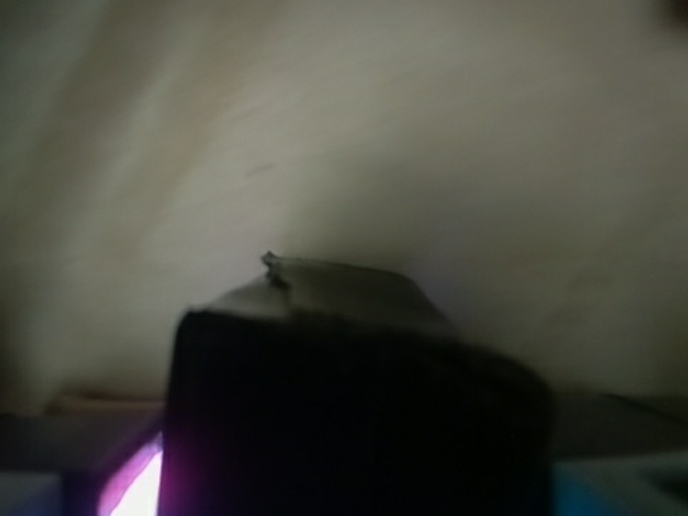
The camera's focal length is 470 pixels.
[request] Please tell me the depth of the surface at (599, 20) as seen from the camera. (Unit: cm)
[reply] approx. 7.1 cm
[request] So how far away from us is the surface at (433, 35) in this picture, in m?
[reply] approx. 0.070 m
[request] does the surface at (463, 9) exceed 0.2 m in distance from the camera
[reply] no
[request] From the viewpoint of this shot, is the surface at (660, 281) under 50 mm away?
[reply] no
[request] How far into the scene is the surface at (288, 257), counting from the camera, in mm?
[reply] approx. 72 mm
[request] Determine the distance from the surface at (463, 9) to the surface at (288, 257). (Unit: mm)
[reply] approx. 45 mm
